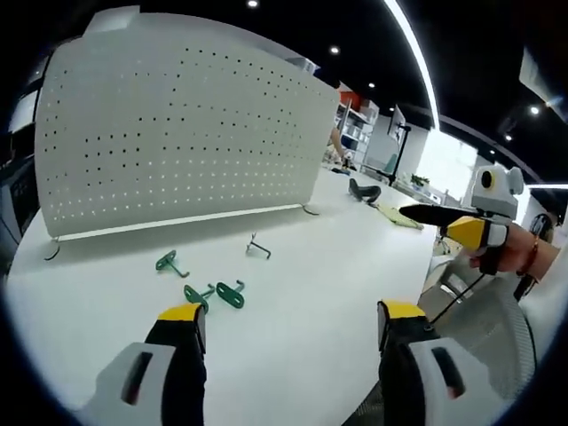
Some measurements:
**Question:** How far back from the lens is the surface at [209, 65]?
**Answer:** I'd estimate 22 cm.

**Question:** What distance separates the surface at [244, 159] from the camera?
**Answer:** 38 cm.

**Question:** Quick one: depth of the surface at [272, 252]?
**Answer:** Looks like 35 cm.

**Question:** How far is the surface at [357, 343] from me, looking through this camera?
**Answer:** 20 cm.

